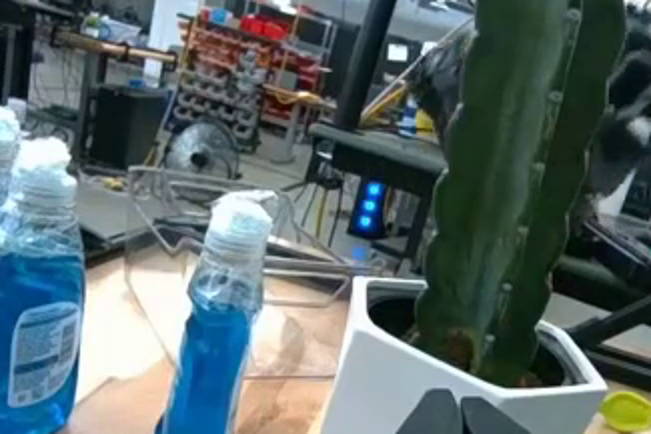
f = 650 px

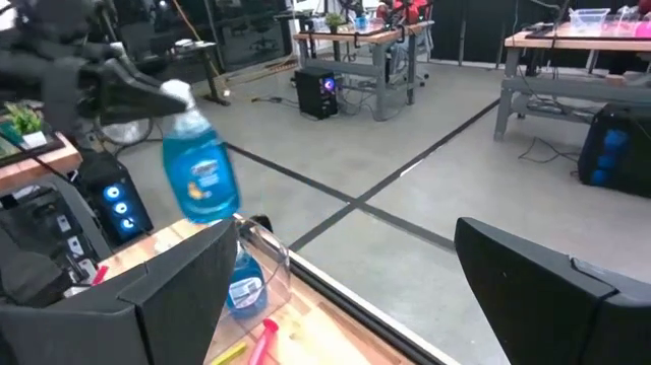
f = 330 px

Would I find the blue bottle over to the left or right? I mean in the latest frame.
Left.

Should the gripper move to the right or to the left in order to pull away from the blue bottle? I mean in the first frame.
Right.

